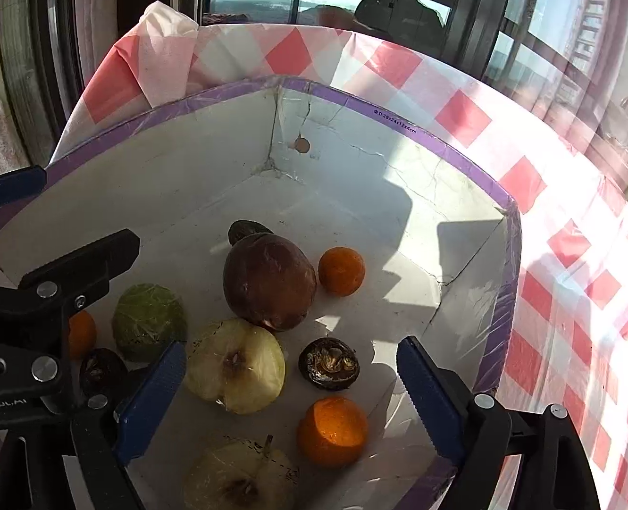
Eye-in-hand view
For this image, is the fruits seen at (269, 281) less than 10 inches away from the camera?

Yep

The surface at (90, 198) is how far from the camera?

6.6 inches

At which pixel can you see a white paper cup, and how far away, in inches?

Not found

